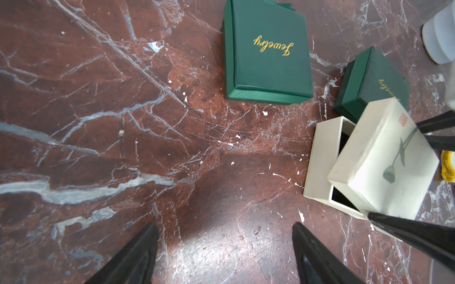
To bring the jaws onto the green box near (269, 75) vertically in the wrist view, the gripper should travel 2.9 inches up.
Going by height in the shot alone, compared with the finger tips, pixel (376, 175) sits higher.
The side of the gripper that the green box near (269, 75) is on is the right.
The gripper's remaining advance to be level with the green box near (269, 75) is 3.5 inches.
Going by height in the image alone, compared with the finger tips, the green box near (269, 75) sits higher.
